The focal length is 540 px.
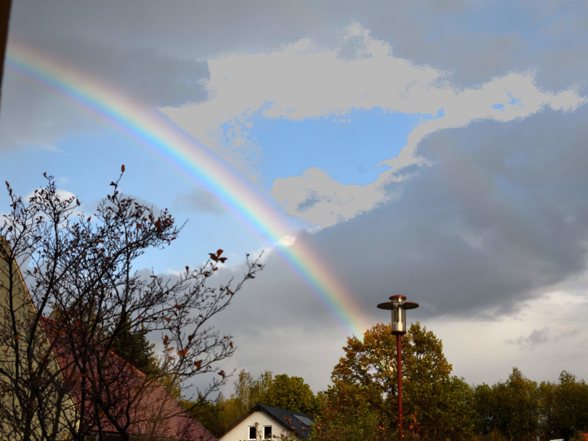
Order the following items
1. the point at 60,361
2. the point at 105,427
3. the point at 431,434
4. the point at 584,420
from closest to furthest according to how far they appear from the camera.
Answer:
the point at 105,427
the point at 60,361
the point at 431,434
the point at 584,420

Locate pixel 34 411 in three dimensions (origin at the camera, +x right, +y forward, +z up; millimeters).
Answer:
(-3866, 8133, -2848)

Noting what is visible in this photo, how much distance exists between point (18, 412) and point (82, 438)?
5.01ft

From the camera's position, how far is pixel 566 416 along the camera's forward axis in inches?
1998

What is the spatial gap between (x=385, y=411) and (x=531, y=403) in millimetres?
28589

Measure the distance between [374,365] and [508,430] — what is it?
27131 millimetres

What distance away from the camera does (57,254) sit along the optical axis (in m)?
9.08

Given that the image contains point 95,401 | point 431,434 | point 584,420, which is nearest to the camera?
point 95,401

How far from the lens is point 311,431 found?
69.5 ft

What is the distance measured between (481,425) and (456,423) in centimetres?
2434

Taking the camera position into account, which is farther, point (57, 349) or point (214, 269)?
point (57, 349)

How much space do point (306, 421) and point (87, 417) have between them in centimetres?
3388

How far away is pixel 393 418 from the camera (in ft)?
101

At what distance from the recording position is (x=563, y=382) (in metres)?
53.6

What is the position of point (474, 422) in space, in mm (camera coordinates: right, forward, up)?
(17328, 52219, -19357)

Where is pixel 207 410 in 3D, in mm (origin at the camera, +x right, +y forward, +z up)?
(-1447, 9094, -3165)

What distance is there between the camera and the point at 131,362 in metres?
8.63

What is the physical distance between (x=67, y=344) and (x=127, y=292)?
1.14 meters

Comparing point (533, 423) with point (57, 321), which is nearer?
point (57, 321)

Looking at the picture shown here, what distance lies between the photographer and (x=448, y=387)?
3259 cm

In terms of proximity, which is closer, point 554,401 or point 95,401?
point 95,401

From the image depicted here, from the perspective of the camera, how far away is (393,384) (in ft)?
107

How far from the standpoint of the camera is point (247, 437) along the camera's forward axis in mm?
38594
